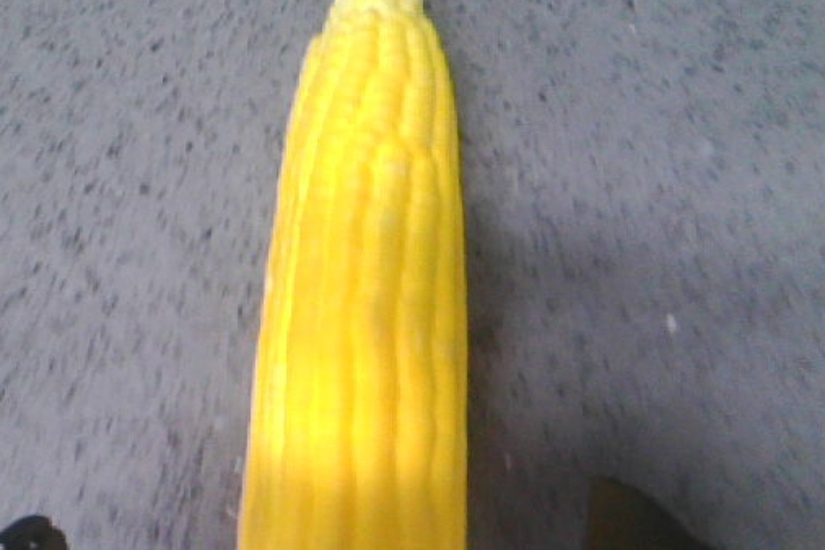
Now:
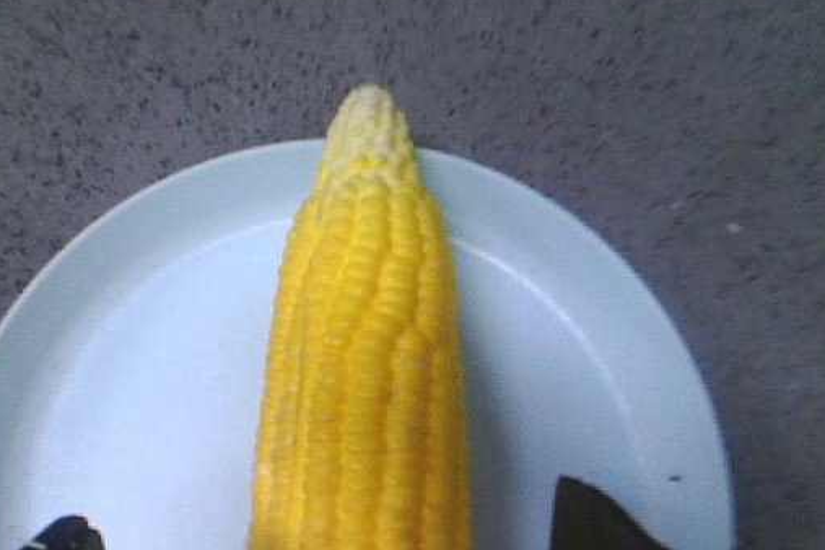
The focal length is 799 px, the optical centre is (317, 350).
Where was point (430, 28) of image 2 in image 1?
out of view
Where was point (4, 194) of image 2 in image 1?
out of view
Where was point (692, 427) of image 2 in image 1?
out of view
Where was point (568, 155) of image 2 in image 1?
out of view
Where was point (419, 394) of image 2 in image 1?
moved
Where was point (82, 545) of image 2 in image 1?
on the gripper
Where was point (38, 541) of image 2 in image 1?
on the gripper
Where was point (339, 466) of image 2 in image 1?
moved
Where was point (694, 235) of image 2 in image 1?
out of view
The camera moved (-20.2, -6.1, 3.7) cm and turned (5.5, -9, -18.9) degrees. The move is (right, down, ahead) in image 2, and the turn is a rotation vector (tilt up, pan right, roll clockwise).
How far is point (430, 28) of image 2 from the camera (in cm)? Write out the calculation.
Match in image 1: out of view, so can't triangulate
Estimated depth ≈ 24.0 cm
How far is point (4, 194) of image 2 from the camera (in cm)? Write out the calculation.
Match in image 1: out of view, so can't triangulate
Estimated depth ≈ 23.4 cm
